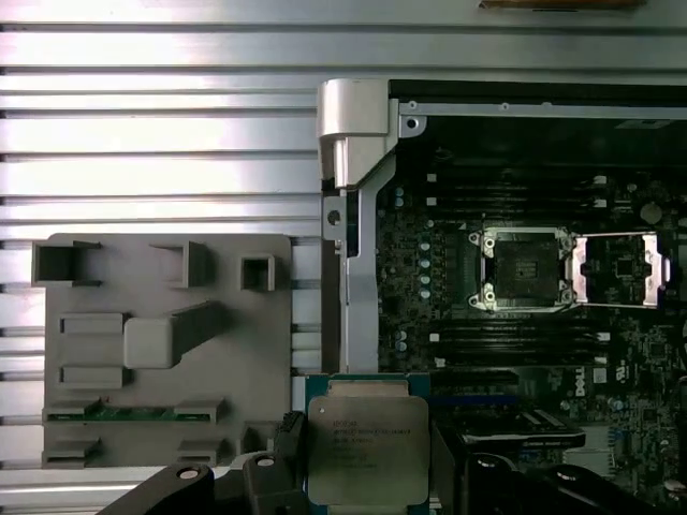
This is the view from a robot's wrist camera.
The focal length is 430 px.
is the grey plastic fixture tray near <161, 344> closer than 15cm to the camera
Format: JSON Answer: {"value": false}
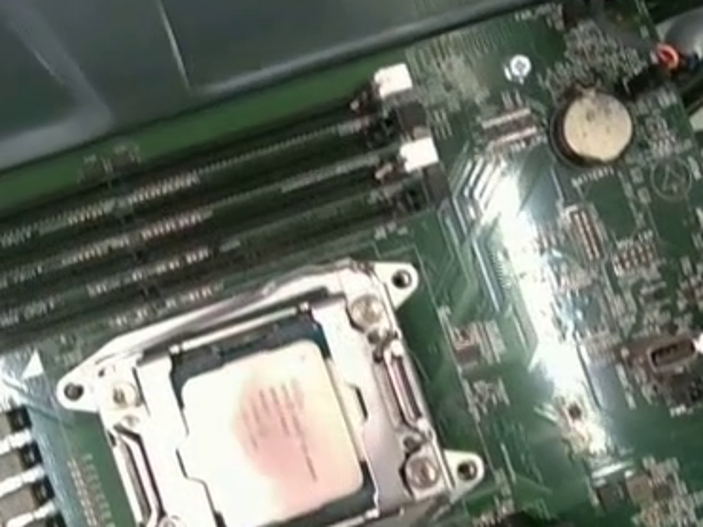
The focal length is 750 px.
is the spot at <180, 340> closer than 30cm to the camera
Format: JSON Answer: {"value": true}
